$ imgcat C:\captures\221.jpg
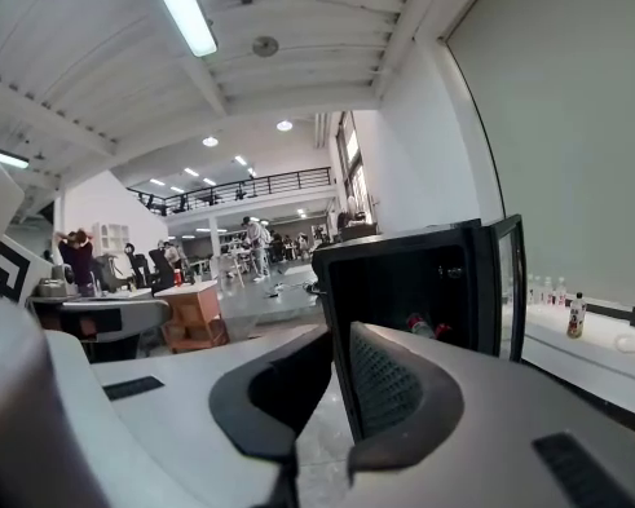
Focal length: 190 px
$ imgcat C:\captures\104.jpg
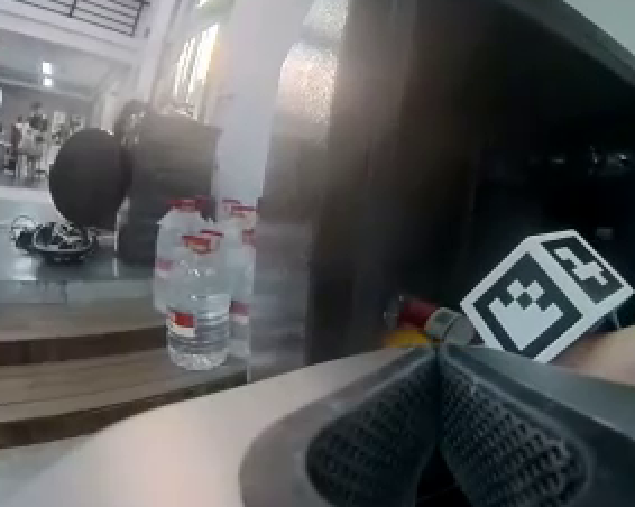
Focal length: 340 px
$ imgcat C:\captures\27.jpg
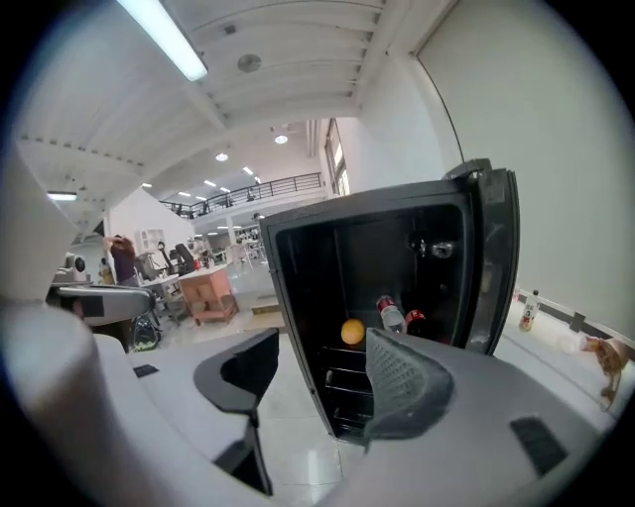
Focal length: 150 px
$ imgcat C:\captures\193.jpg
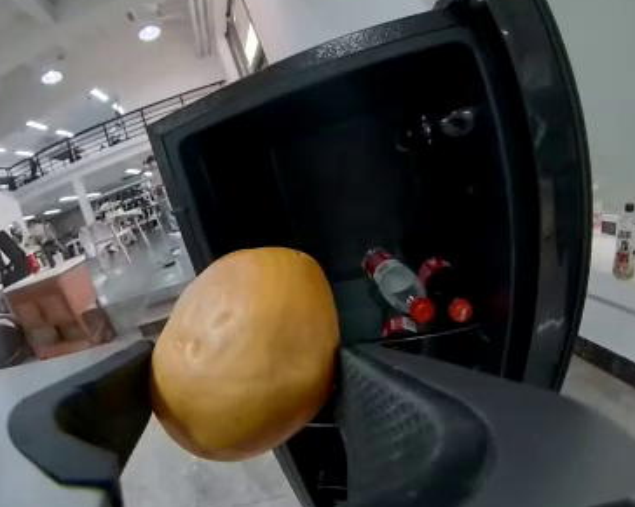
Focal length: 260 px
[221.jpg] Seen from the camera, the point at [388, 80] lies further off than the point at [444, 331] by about 126 cm.
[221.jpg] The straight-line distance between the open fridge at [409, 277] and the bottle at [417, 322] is 17 cm.
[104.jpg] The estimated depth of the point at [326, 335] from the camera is 18 cm.
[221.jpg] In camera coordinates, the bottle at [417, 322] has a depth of 66 cm.
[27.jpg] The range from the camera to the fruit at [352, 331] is 39 cm.
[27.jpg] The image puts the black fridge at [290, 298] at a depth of 34 cm.
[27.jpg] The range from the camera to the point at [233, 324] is 203 cm.
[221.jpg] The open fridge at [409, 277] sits 71 cm from the camera.
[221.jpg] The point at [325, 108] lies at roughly 222 cm from the camera.
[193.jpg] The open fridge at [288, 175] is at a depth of 56 cm.
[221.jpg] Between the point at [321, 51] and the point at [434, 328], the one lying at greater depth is the point at [321, 51].
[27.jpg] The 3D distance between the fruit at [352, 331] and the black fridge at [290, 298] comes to 20 cm.
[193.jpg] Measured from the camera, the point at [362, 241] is 61 cm away.
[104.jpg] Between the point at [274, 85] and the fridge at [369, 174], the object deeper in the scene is the point at [274, 85].
